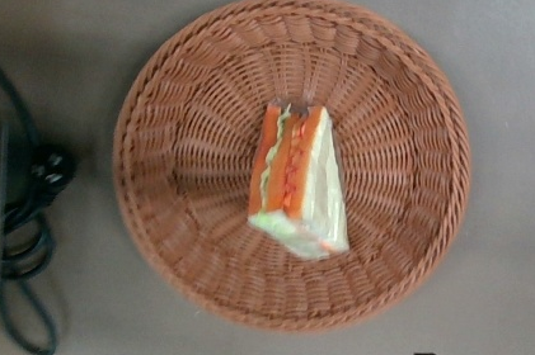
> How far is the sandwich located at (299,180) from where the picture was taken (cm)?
35.0 centimeters
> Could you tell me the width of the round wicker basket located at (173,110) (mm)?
288 millimeters
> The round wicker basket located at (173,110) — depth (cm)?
41.8 centimeters
